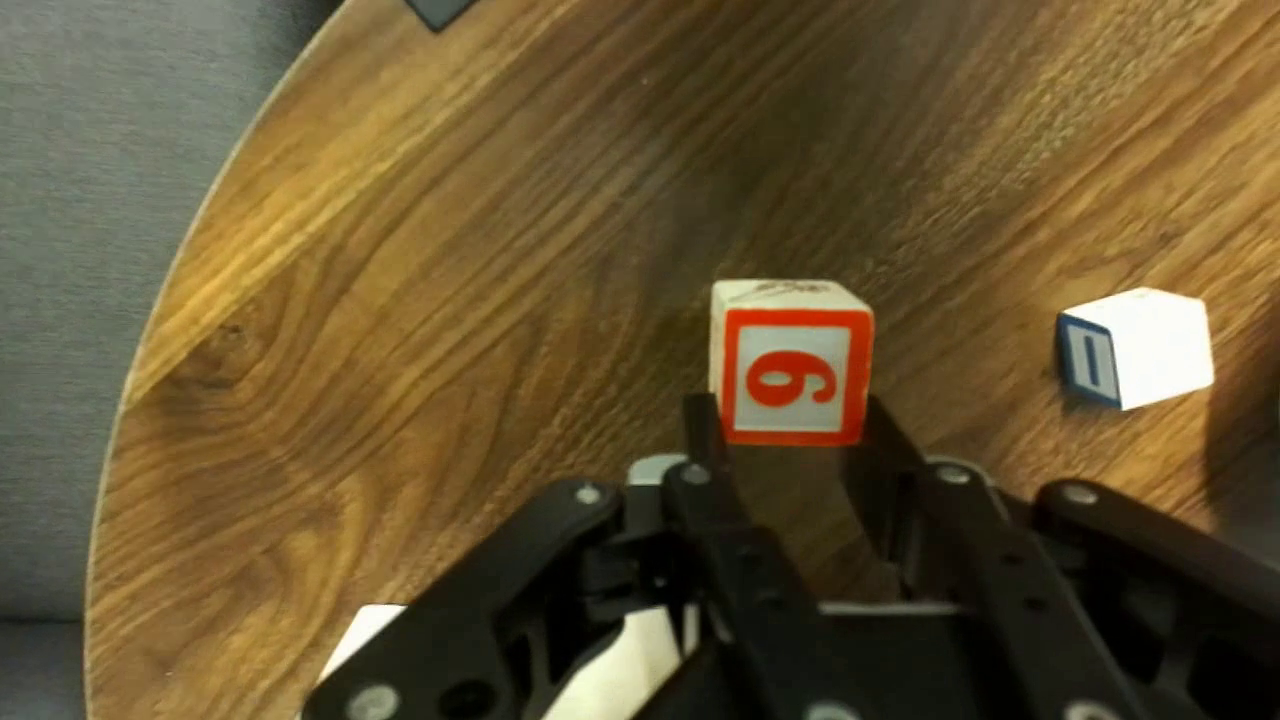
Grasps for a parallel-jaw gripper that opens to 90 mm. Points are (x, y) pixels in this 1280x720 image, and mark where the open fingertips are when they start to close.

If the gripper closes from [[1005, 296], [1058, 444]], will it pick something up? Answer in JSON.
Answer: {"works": false, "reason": "slips"}

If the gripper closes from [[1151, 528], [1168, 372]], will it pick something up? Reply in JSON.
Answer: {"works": false, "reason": "finger_hits_object"}

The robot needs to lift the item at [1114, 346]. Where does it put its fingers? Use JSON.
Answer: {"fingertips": [[1004, 354], [1222, 335]]}

